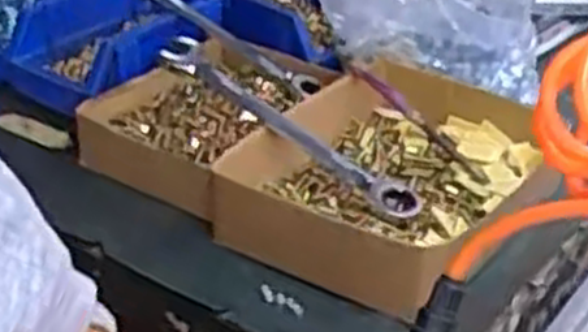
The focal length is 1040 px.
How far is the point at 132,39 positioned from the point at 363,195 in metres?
0.230

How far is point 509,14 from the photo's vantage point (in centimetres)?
79.2

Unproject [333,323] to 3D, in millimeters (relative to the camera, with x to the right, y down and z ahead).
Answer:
(24, 96, 639)

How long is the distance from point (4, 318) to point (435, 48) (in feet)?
1.784

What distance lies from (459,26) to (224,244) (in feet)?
0.887

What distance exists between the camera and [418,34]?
81.1 cm

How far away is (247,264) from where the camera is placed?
2.226ft

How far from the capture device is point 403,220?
2.211 feet

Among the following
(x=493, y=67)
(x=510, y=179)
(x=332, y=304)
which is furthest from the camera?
(x=493, y=67)

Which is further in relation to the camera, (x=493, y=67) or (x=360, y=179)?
(x=493, y=67)

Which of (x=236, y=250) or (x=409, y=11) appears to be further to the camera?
(x=409, y=11)

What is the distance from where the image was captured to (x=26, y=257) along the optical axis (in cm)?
35.4

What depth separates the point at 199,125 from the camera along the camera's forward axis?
2.548 feet

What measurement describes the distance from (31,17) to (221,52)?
0.179 meters

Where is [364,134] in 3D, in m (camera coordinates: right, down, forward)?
(0.053, -0.023, 0.775)

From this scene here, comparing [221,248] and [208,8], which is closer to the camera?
[221,248]

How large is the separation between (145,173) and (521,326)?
276mm

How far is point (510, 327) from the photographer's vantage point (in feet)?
2.093

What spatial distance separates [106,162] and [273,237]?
150 mm

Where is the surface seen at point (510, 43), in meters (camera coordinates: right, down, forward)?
(0.172, -0.097, 0.817)

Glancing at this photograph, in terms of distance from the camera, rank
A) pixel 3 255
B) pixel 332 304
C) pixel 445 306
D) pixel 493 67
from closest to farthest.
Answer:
pixel 3 255
pixel 445 306
pixel 332 304
pixel 493 67

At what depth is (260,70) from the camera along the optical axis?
0.824m

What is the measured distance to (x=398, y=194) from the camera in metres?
0.686
